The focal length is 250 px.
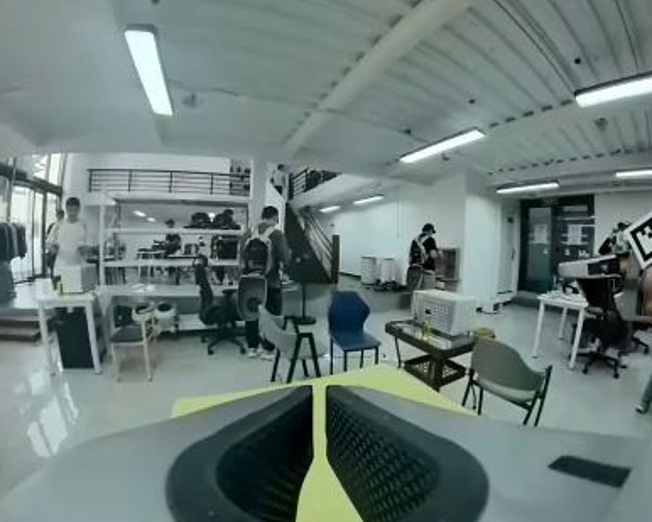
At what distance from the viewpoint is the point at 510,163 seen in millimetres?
5145

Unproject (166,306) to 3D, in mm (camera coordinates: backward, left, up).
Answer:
(-3946, 2729, -781)

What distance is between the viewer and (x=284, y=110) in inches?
143.40

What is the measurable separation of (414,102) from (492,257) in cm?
522.1

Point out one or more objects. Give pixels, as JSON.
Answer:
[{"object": "yellow cloth", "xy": [335, 521]}]

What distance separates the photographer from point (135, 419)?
182.4 cm

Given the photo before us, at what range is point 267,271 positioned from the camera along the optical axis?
10.425 ft

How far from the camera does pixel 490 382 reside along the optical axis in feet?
5.468

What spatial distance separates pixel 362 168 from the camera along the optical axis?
19.332 feet

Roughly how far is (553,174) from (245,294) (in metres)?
7.014

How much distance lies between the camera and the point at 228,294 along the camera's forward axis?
4086mm

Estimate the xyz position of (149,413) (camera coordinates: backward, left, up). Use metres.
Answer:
(-1.963, 1.691, -1.464)

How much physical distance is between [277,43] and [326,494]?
10.787 feet

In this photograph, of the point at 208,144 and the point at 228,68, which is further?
the point at 208,144

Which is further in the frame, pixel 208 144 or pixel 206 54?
pixel 208 144

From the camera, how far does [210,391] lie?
2.496 meters

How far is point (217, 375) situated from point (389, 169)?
5706 millimetres

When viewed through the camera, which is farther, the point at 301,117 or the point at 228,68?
the point at 301,117
